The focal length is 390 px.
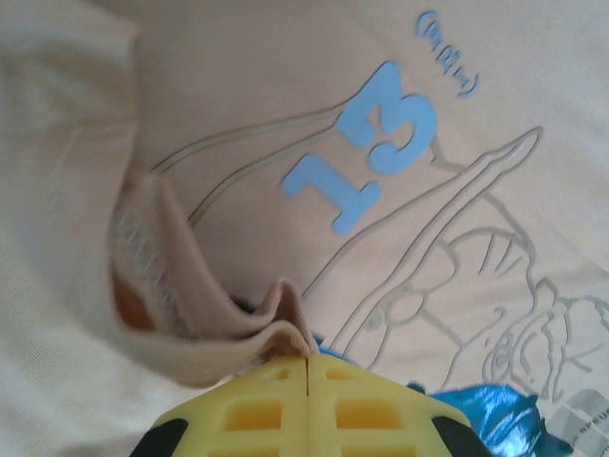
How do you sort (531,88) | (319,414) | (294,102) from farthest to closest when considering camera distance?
(531,88), (294,102), (319,414)

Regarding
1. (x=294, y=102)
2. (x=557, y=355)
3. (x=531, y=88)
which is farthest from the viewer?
(x=557, y=355)

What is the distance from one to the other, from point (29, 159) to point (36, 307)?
36 mm

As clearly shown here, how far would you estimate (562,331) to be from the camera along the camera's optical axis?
190mm

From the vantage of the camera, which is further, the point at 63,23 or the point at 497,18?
the point at 497,18

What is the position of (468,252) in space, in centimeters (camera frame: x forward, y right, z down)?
(14.0, 5.9, 0.9)

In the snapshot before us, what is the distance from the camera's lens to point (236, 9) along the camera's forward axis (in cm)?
8.2

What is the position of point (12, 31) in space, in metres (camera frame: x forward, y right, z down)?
(0.069, -0.052, -0.035)

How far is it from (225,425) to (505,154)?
0.114 m

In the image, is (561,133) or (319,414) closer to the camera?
(319,414)

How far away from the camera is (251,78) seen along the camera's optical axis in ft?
0.292

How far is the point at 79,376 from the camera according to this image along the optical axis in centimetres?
10.2

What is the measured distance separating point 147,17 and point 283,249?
0.211ft

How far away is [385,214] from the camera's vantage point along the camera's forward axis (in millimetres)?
120

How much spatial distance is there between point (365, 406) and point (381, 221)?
0.200 ft

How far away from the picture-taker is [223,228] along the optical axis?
0.102 m

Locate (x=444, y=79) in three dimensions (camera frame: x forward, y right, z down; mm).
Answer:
(107, 39, -41)

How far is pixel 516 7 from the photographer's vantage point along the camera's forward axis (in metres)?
0.105

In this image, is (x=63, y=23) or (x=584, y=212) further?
(x=584, y=212)

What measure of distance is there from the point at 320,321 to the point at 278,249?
3.3cm

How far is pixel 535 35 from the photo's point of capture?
0.111 metres

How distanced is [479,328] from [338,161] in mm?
104

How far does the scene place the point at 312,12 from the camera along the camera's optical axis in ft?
0.288
